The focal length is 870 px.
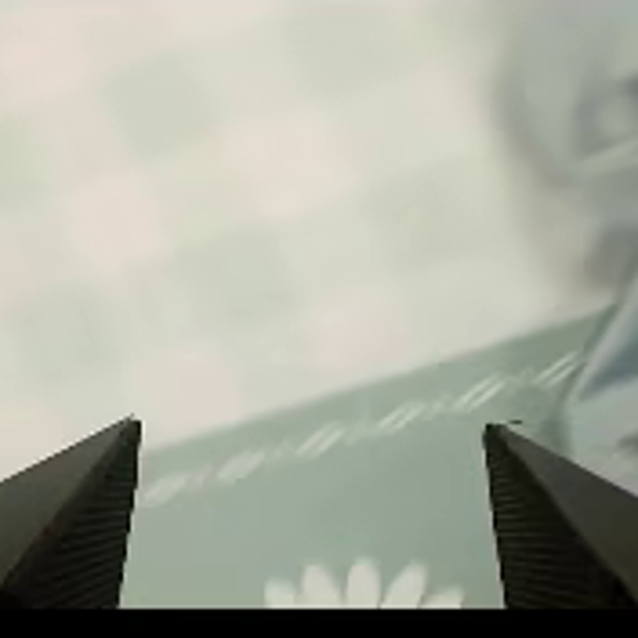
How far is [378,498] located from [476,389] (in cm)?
6.0

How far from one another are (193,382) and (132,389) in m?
0.03

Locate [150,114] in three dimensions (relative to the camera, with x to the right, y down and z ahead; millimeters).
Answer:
(-65, -79, 338)

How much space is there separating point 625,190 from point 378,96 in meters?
0.10

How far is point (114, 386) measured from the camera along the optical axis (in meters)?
0.35

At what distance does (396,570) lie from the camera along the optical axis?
35.8cm

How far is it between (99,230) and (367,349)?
11.6 centimetres

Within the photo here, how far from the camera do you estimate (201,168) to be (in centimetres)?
33.9

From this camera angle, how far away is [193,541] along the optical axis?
360 mm

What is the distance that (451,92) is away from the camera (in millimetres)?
331

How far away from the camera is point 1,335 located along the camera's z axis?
0.35 m

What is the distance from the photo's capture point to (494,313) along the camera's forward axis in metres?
0.34

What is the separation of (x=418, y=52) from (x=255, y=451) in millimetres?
169

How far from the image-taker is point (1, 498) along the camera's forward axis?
0.298 feet

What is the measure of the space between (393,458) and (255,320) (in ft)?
0.26

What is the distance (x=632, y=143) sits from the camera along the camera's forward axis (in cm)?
32.9

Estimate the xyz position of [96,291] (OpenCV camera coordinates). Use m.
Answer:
(-0.089, -0.011, 0.348)

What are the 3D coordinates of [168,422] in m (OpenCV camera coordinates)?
(-0.061, 0.042, 0.354)
